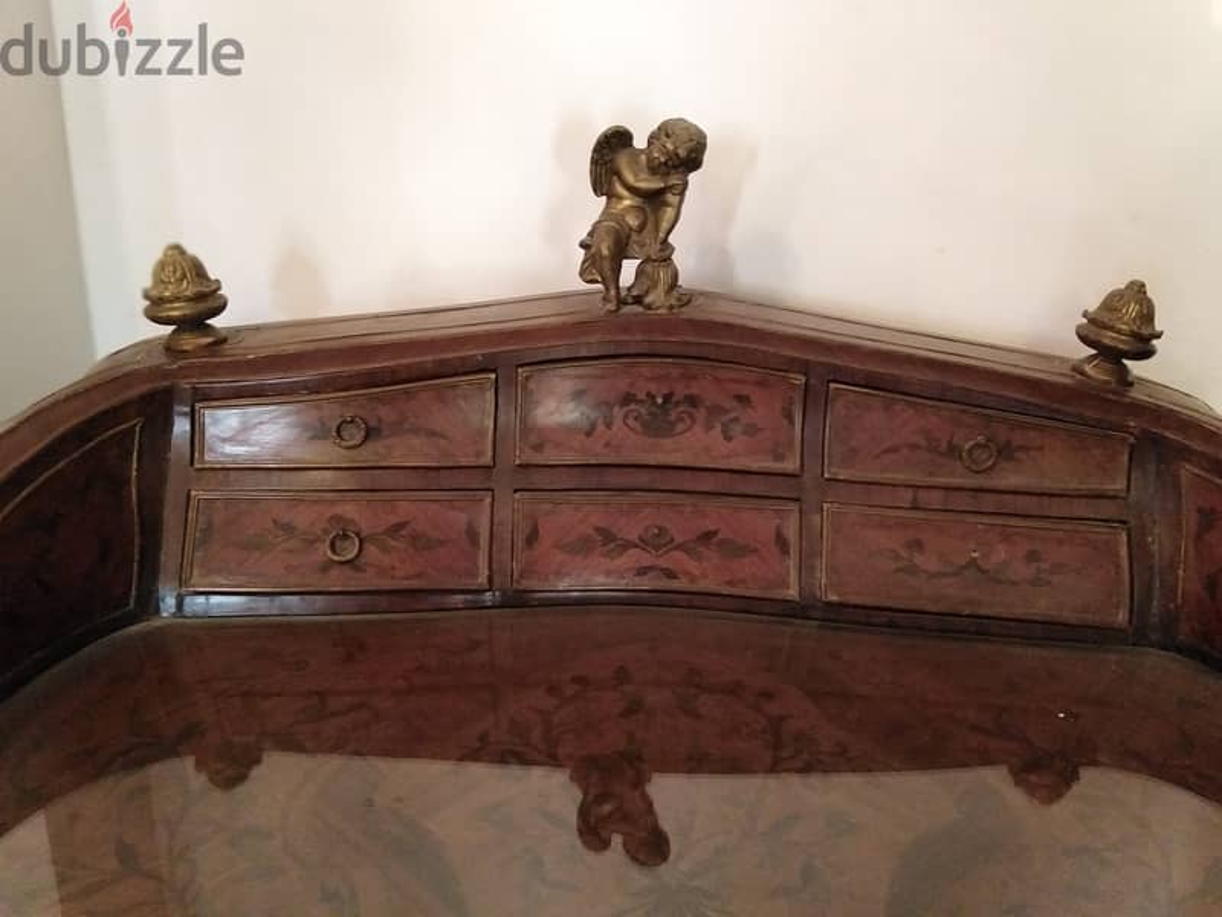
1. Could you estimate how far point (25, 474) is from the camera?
Roughly 96.7 cm
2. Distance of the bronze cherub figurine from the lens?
Roughly 103.9 cm
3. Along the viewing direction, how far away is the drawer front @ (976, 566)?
Roughly 102.7 cm
